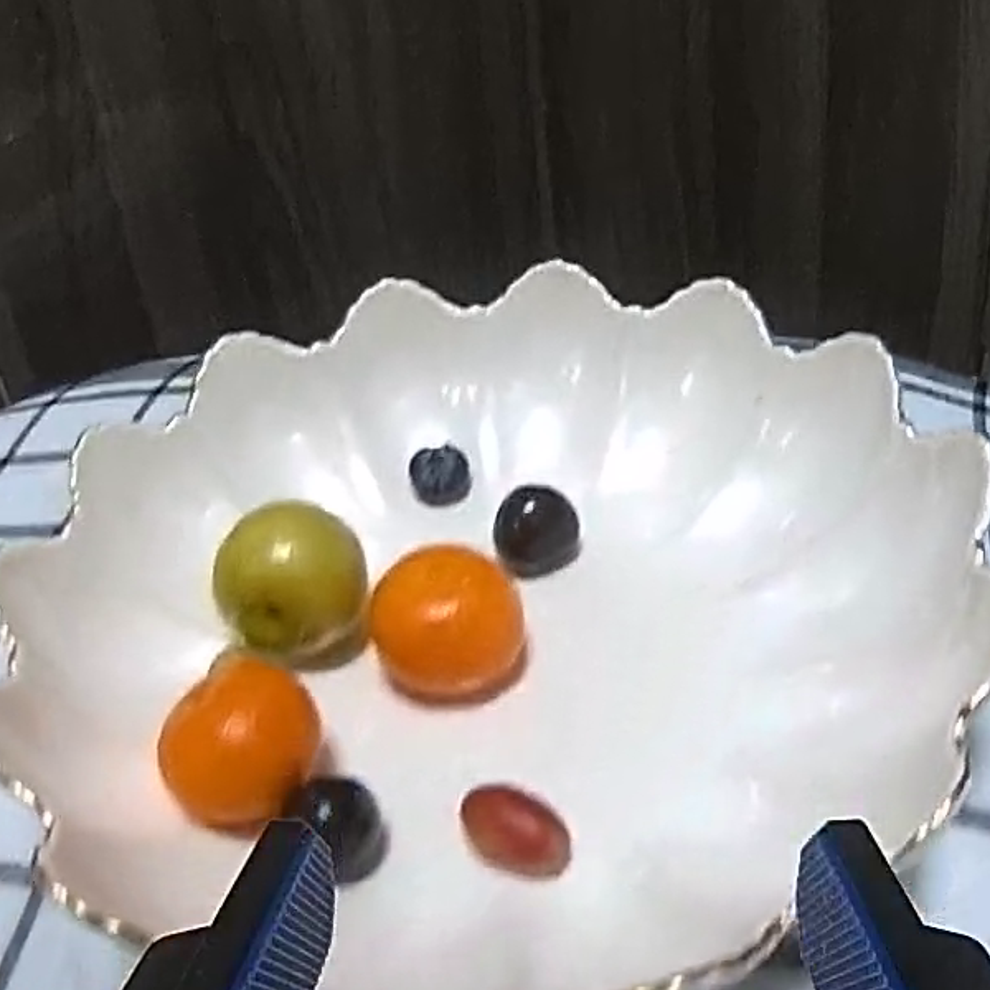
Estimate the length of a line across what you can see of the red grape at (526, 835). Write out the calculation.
True size ≈ 2.9 cm
Endpoints: (461, 813), (571, 850)
Size in the image = √((571 − 461)² + (850 − 813)²) = 116 px
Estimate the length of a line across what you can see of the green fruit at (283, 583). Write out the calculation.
True size ≈ 4.7 cm
Endpoints: (212, 583), (367, 583)
Size in the image = 367 − 212 = 155 px
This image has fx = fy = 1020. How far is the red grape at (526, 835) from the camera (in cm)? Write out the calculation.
Depth = focal length × true size ÷ size in the image = 1020 × 2.9 ÷ 116 = 25.5 cm
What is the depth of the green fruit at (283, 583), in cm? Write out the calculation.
Depth = focal length × true size ÷ size in the image = 1020 × 4.7 ÷ 155 = 30.9 cm
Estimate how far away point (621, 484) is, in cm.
35.9
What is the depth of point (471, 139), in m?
0.711
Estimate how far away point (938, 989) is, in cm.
8.4
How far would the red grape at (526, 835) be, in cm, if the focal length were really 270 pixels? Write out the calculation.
Depth = focal length × true size ÷ size in the image = 270 × 2.9 ÷ 116 = 6.8 cm
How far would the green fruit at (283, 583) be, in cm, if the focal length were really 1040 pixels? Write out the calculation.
Depth = focal length × true size ÷ size in the image = 1040 × 4.7 ÷ 155 = 31.5 cm
